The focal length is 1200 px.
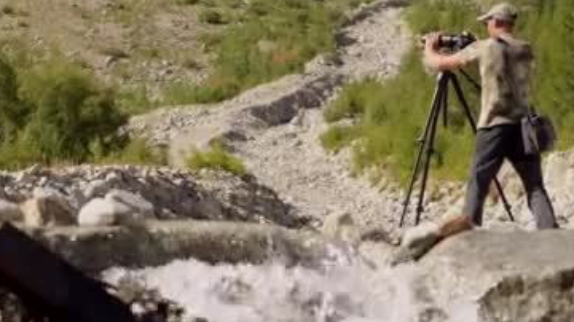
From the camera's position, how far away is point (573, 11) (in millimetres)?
19210

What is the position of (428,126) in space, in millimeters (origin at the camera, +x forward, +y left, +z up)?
(8332, -967, 235)

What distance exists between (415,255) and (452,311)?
64cm

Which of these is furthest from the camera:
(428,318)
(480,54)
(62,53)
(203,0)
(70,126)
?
(203,0)

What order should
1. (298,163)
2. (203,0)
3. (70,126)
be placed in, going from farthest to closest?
(203,0)
(298,163)
(70,126)

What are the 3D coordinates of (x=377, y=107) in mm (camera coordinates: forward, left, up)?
(22805, -1693, 1006)

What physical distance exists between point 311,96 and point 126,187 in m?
16.3

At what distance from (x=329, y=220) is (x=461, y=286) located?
67.5 inches

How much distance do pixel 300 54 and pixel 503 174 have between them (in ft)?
55.5

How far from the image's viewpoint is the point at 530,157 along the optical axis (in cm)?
770

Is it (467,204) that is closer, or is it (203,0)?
(467,204)

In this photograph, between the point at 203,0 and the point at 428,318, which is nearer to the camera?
the point at 428,318

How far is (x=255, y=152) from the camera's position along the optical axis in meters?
21.8

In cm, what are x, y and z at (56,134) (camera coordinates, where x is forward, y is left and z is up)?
(1620, 312, 36)

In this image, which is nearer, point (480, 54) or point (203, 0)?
point (480, 54)

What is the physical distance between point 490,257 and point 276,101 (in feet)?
64.2

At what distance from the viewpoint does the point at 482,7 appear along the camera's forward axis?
33.4m

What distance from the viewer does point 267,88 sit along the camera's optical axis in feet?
91.6

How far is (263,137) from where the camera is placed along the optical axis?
23232 millimetres

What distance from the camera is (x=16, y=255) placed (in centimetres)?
528

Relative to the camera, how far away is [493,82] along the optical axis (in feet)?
24.9

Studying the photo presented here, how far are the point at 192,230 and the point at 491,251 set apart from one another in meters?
1.66

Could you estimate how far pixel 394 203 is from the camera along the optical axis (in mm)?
17308
